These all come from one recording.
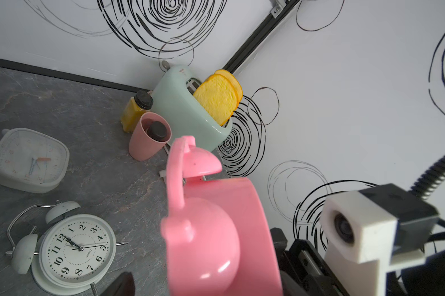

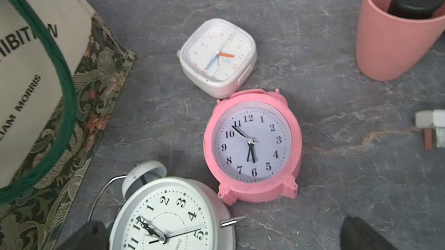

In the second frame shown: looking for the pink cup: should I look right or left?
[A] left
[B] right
B
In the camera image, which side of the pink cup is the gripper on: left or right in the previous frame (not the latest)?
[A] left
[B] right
B
